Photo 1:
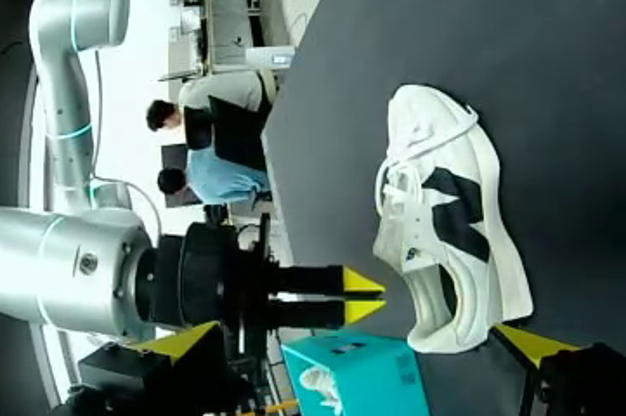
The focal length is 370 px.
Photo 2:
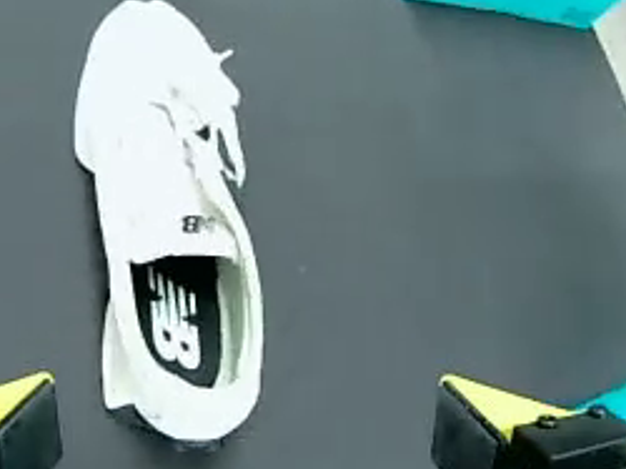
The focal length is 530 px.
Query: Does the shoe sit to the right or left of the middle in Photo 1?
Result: right
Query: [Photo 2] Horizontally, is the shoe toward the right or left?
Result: left
